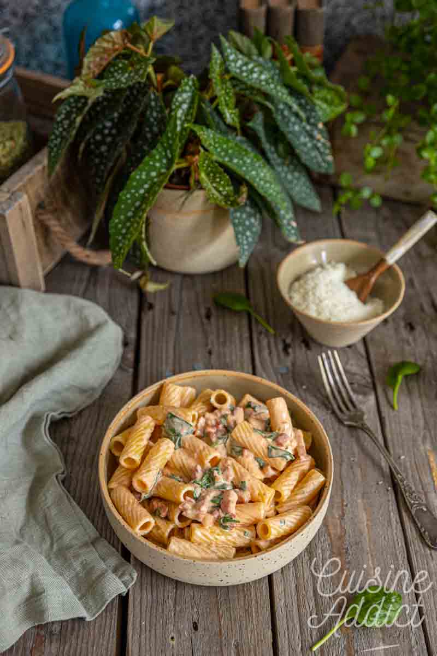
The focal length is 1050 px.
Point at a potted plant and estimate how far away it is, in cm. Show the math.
Location: (195, 145)
Opposite edges: (48, 151), (329, 140)
Span in pixels = sqrt((329 - 48)^2 + (151 - 140)^2) = 281 px
Actual span ≈ 25.0 cm
Depth = focal length * actual span / span in pixels = 1050 * 25.0 / 281 = 93.4 cm
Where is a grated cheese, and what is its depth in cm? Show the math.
Location: (331, 295)
Opposite edges: (293, 282), (383, 311)
Span in pixels = sqrt((383 - 293)^2 + (311 - 282)^2) = 95 px
Actual span ≈ 8.4 cm
Depth = focal length * actual span / span in pixels = 1050 * 8.4 / 95 = 92.8 cm
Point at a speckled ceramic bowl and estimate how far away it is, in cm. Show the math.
Location: (236, 564)
Opposite edges: (187, 581), (256, 377)
Span in pixels = sqrt((256 - 187)^2 + (581 - 377)^2) = 215 px
Actual span ≈ 15.4 cm
Depth = focal length * actual span / span in pixels = 1050 * 15.4 / 215 = 75.2 cm
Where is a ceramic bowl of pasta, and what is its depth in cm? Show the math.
Location: (215, 476)
Opposite edges: (99, 474), (331, 480)
Span in pixels = sqrt((331 - 99)^2 + (480 - 474)^2) = 232 px
Actual span ≈ 17.1 cm
Depth = focal length * actual span / span in pixels = 1050 * 17.1 / 232 = 77.4 cm
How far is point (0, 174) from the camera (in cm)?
94.4
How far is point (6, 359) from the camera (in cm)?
86.5
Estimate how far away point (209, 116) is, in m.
0.913
